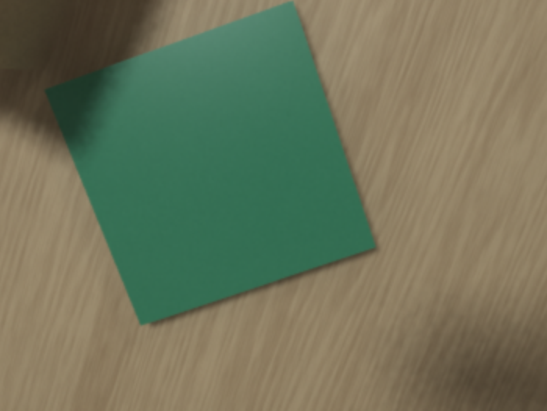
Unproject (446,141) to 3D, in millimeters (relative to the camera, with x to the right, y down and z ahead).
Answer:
(64, -24, 246)

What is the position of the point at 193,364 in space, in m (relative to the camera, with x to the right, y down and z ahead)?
(-0.031, 0.062, 0.266)

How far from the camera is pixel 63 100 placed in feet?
0.781

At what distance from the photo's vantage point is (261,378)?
26.6 cm

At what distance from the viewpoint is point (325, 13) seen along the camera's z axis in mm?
239

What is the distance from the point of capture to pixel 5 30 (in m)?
0.199

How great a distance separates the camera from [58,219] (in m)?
0.256

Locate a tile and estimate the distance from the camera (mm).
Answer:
(213, 164), 241 mm

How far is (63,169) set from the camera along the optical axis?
25.2 centimetres

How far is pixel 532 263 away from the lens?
0.254 metres

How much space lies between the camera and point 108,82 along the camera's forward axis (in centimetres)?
23.6
